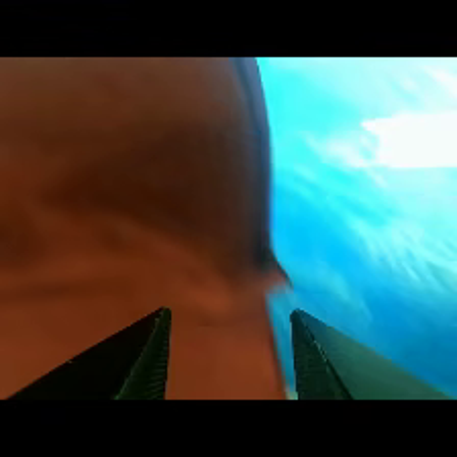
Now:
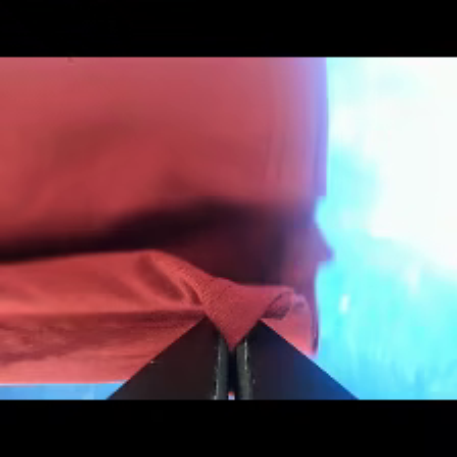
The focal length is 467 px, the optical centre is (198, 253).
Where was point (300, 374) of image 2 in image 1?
on the gripper
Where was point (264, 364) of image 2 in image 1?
on the gripper
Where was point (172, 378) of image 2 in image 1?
on the gripper
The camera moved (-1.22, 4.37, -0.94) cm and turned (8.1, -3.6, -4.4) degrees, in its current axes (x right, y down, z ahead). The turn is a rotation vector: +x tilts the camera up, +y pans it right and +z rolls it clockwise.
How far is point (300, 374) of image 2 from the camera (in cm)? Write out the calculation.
Match in image 1: it moves with the camera, so can't triangulate
Depth: about 11.2 cm
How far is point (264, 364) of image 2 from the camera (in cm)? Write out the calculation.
Match in image 1: it moves with the camera, so can't triangulate
Depth: about 11.9 cm
